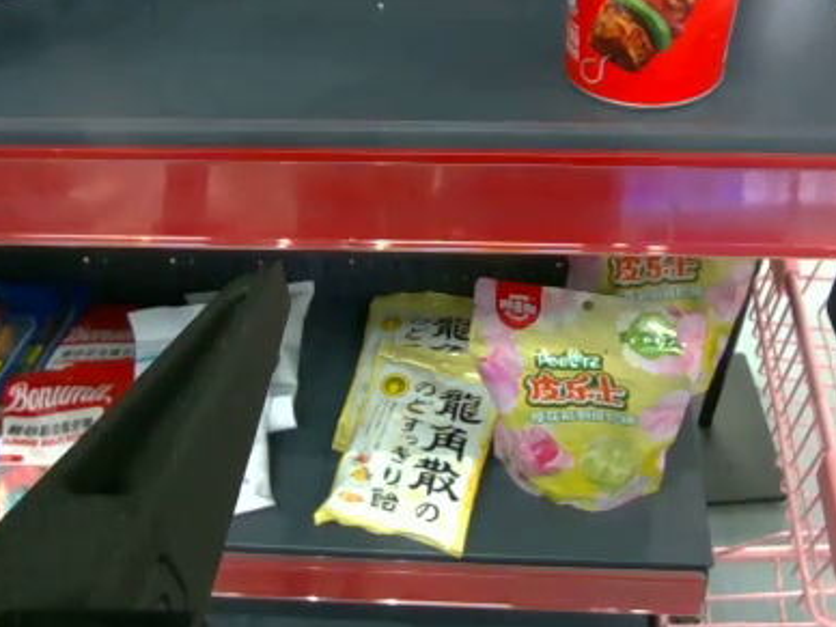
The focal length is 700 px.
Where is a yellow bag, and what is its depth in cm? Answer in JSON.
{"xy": [406, 485], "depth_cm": 62.0}
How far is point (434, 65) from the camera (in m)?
0.30
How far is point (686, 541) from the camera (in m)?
0.62
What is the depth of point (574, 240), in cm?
27.5
